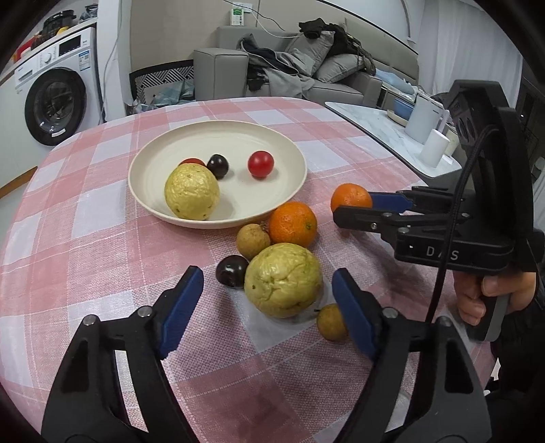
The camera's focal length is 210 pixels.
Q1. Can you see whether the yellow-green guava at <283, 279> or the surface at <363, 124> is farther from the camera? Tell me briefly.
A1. The surface at <363, 124>, it's more distant.

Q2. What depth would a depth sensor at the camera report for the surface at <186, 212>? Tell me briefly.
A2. The depth is 15.4 cm.

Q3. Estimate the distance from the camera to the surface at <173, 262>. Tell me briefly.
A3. The camera is 15.4 cm from the surface at <173, 262>.

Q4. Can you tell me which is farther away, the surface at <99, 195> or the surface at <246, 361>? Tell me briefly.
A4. The surface at <99, 195> is more distant.

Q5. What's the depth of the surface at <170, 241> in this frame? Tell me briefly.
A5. It's about 16.6 cm away.

